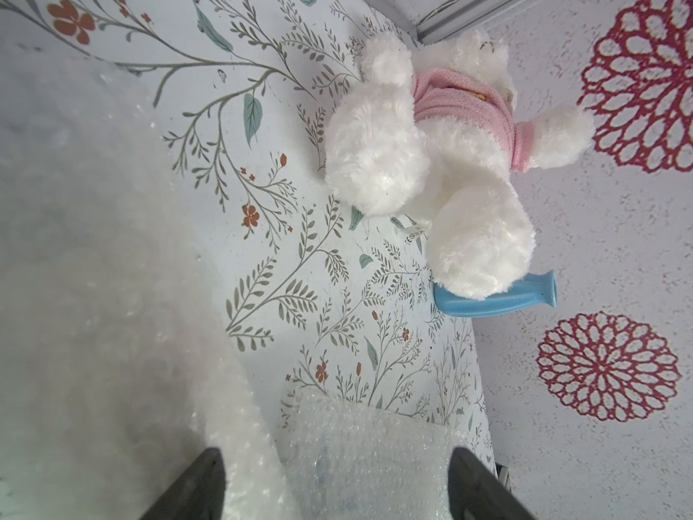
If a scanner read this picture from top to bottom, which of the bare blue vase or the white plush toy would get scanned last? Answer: the bare blue vase
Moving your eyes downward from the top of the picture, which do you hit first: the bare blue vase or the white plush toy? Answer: the white plush toy
